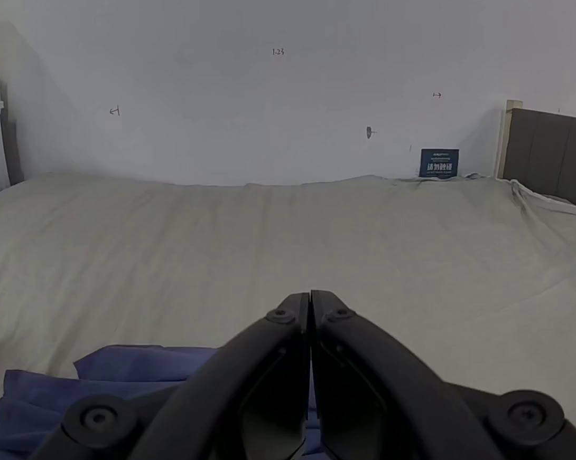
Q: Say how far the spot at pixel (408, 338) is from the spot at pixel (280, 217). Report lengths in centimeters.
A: ~45.3 cm
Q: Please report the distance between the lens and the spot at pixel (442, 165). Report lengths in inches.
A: It's about 42.2 in away.
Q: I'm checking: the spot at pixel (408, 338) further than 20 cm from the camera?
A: yes
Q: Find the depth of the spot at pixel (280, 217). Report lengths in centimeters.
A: 75.8 cm or so.
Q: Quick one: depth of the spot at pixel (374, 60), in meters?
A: Looks like 0.899 m.
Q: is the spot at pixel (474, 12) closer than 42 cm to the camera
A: no
